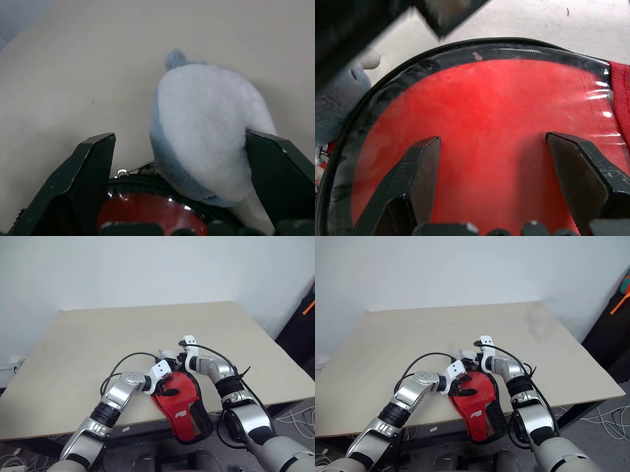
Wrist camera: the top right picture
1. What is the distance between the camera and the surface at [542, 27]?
17.1 centimetres
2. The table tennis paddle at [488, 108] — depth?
11.7 centimetres
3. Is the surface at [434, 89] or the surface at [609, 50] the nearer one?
the surface at [434, 89]
